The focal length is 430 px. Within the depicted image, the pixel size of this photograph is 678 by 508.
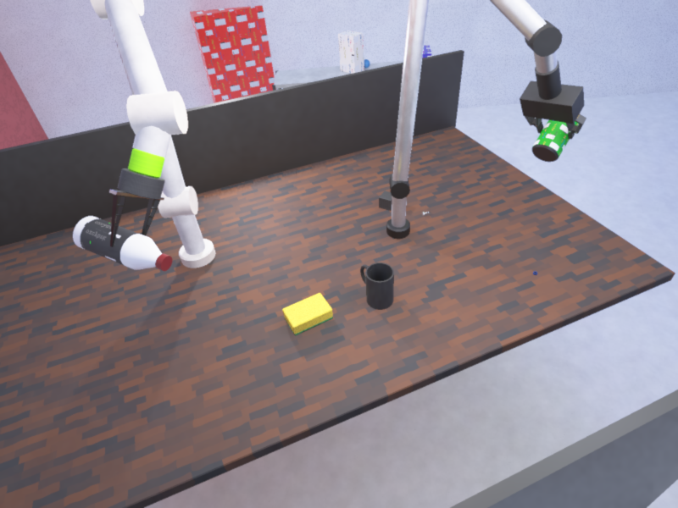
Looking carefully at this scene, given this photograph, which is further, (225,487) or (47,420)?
(225,487)

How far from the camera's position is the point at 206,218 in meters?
1.404

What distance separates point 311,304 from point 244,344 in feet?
0.595

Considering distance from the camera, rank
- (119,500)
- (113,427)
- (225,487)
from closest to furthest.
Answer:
(119,500), (113,427), (225,487)

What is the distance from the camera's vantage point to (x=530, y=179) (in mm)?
1448

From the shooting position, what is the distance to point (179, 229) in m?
1.157

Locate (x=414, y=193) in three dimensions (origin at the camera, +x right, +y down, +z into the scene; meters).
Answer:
(0.251, -0.201, 1.431)

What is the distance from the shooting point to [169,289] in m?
1.166

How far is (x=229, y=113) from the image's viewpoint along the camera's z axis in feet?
4.579

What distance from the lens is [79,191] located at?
1.361 meters

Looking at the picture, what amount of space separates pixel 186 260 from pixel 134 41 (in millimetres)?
574

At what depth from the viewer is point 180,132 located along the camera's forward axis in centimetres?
78.4

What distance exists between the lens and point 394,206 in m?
1.202

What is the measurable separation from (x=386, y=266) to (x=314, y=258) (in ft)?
0.829

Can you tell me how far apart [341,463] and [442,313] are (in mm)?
900

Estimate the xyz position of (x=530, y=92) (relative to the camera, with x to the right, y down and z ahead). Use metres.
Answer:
(0.432, -0.365, 0.977)

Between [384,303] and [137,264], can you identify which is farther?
[384,303]

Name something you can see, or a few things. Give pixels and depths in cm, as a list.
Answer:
- can (551, 141): 102.7 cm
- sponge (308, 314): 102.1 cm
- cube (386, 201): 135.0 cm
- bottle (125, 245): 78.2 cm
